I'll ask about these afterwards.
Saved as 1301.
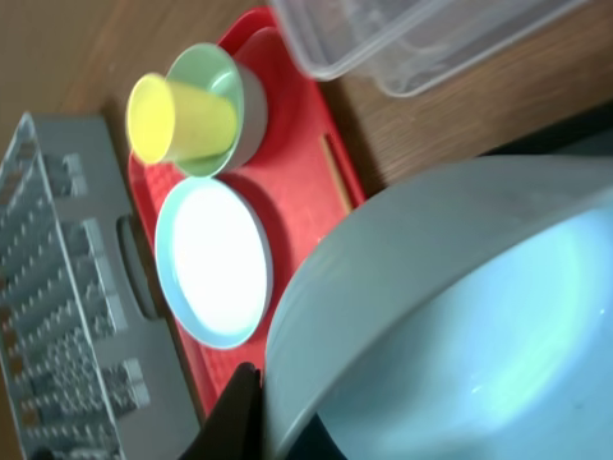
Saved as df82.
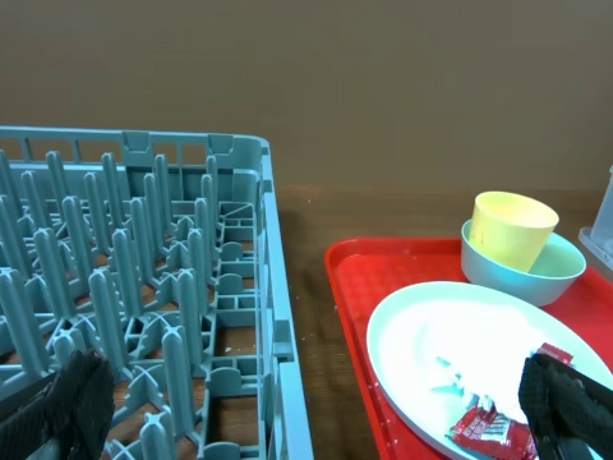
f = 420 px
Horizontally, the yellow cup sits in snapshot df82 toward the right.
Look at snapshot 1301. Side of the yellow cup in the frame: left.
